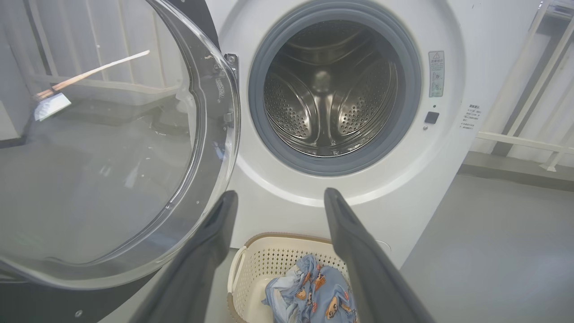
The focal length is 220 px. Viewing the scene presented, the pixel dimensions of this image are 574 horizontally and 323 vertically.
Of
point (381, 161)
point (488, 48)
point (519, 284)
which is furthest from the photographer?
point (519, 284)

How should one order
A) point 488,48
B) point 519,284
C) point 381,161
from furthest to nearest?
point 519,284 > point 381,161 > point 488,48

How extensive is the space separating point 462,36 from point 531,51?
1.185 metres

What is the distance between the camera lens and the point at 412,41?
1.247ft

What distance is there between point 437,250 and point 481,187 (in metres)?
0.663

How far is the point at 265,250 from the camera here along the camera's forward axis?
0.553 meters

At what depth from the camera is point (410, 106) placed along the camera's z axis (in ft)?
1.415

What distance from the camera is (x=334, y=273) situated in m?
0.529

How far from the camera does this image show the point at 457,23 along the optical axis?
0.349 m

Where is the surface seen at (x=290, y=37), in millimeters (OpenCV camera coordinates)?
(7, -206, 390)

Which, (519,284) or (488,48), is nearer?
(488,48)

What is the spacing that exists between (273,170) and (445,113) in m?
0.366

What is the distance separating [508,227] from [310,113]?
97.3 centimetres

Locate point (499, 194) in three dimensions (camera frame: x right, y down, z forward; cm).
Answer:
(105.3, 19.5, 106.9)

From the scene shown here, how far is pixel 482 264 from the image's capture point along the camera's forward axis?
67.7cm

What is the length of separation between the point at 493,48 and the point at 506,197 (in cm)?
107.3

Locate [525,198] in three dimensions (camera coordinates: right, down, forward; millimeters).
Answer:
(1191, 214, 1057)

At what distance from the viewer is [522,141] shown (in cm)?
121.0

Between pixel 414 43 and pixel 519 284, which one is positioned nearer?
pixel 414 43

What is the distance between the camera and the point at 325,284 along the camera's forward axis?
0.495m

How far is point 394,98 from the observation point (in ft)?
1.412

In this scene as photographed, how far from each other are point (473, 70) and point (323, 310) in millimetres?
529

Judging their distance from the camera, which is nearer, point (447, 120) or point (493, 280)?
point (447, 120)
